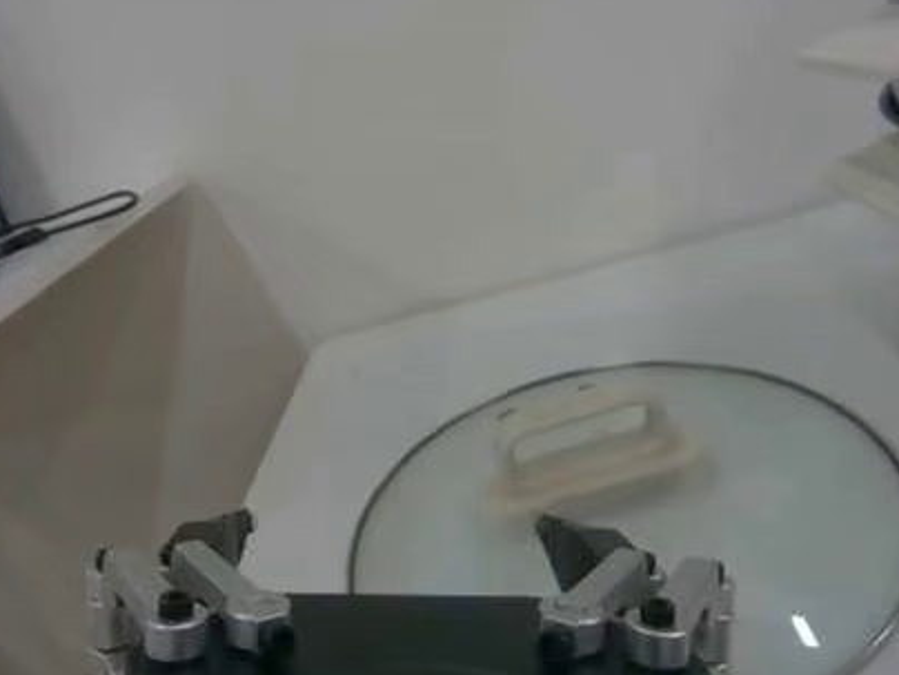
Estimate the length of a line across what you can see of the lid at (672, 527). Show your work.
Physical size: about 27.1 cm
Edge pixels: (437, 432), (897, 618)
Size in the image = sqrt((897 - 437)^2 + (618 - 432)^2) = 496 px
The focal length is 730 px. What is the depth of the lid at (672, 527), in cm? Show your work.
Depth = focal length * physical size / size in the image = 730 * 27.1 / 496 = 39.9 cm
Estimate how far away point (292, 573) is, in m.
0.432
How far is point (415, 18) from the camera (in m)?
0.609
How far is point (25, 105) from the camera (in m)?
0.691
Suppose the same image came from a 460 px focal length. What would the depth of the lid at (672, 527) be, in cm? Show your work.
Depth = focal length * physical size / size in the image = 460 * 27.1 / 496 = 25.1 cm
